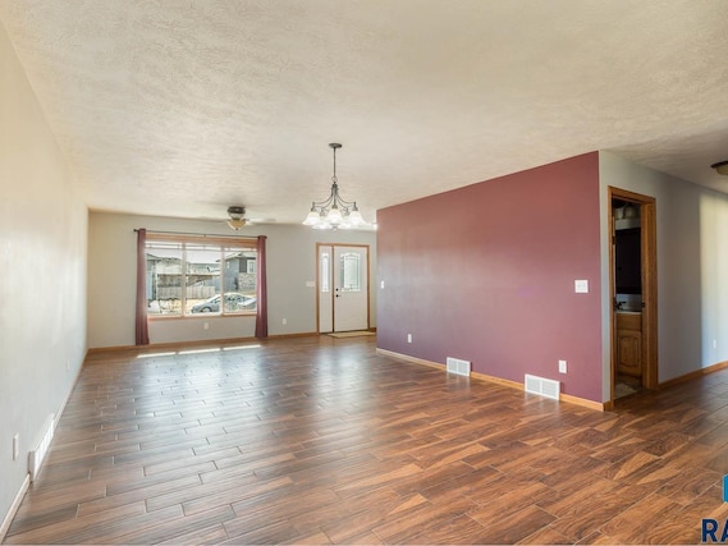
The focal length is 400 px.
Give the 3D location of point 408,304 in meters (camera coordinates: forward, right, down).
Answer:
(6.27, 0.71, 0.51)

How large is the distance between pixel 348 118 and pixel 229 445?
2658 mm

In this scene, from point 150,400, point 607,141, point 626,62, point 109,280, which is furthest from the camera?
point 109,280

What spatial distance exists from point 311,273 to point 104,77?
688 centimetres

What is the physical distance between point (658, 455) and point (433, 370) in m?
2.99

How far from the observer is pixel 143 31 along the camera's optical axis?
1985 millimetres

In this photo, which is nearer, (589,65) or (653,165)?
(589,65)

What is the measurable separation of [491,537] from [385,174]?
3.67 meters

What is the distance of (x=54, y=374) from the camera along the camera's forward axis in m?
3.40

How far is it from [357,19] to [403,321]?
4953 mm

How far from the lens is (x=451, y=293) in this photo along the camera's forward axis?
17.9ft

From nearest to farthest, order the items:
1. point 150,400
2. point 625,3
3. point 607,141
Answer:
point 625,3
point 607,141
point 150,400

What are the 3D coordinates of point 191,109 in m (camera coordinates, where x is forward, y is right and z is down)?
(2.88, -1.24, -1.18)

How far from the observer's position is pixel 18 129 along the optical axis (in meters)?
2.24

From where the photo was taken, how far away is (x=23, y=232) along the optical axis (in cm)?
235

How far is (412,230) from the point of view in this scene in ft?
20.3

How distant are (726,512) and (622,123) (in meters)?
2.67

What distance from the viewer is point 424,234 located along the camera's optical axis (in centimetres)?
595

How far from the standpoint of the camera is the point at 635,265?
5.05 meters

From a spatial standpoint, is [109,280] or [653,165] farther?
[109,280]

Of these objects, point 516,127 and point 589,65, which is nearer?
point 589,65

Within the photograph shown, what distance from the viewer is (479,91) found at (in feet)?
8.54

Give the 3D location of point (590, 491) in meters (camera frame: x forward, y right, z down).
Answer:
(2.31, 1.33, 1.29)
